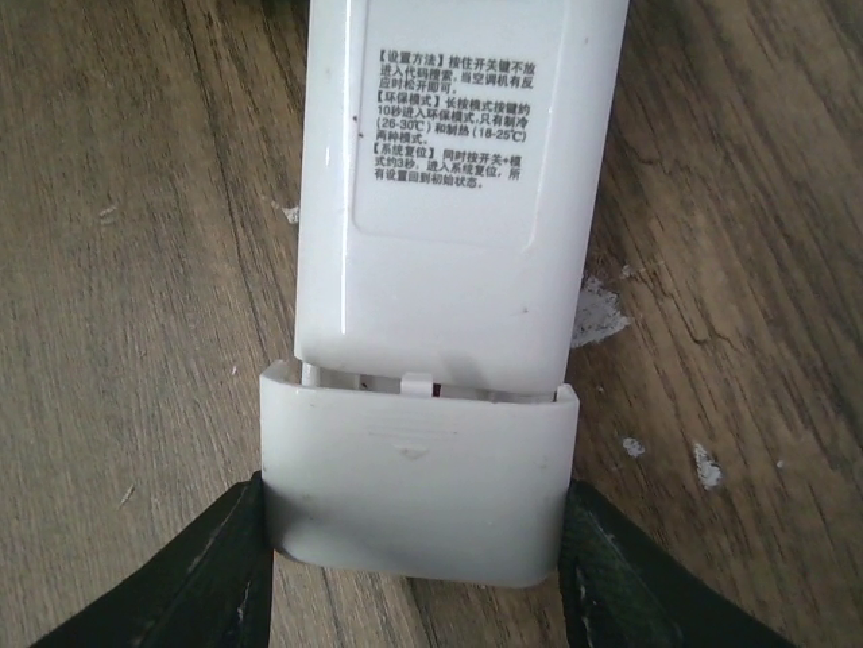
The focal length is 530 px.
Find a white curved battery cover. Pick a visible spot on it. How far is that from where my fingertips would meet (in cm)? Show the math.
Where the fingertips would meet: at (437, 514), depth ≈ 9.5 cm
White curved battery cover: at (418, 451), depth ≈ 8.8 cm
Ahead = object depth - fingertip depth = 8.8 - 9.5 = -0.7 cm
Right of the fingertips ≈ -0.3 cm
Down from the fingertips ≈ -1.3 cm
Total distance = √(ahead² + right² + down²) = √((-0.7)² + (-0.3)² + (-1.3)²) = 1.5 cm
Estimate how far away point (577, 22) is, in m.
0.085
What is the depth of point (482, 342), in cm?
9.1
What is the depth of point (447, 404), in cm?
8.7
